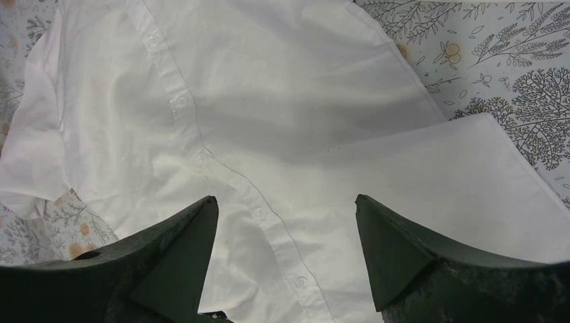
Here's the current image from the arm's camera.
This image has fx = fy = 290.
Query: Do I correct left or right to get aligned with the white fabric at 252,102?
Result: It's left for the white fabric at 252,102.
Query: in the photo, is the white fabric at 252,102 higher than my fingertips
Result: Yes.
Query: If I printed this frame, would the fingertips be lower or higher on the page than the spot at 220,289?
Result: The fingertips are higher in the frame.
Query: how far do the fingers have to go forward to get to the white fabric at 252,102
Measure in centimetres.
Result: 16.2 centimetres forward.
